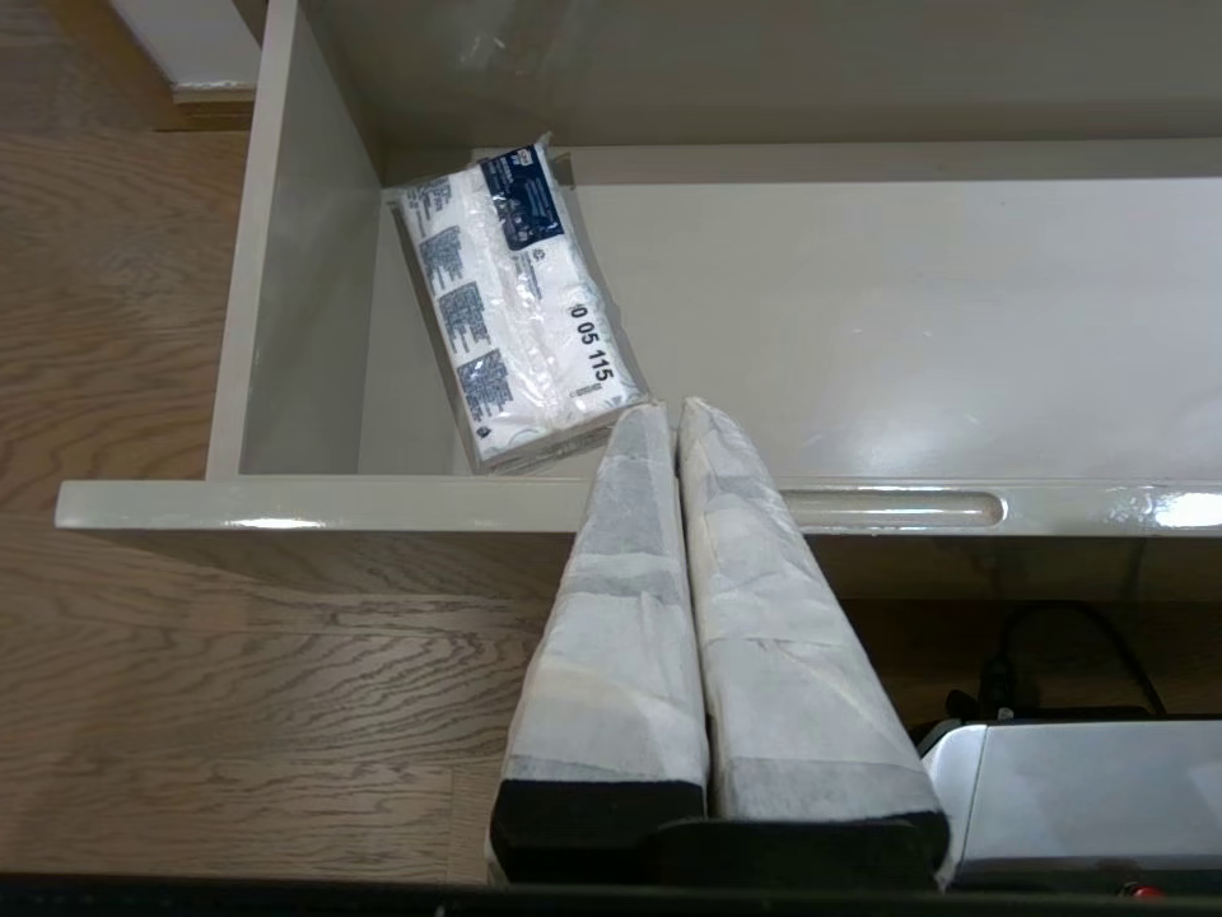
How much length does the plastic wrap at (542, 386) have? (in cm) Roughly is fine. I'd guess 20 cm.
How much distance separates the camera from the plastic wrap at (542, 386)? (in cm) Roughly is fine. The depth is 49 cm.
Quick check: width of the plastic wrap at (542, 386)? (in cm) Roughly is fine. Somewhere near 10 cm.
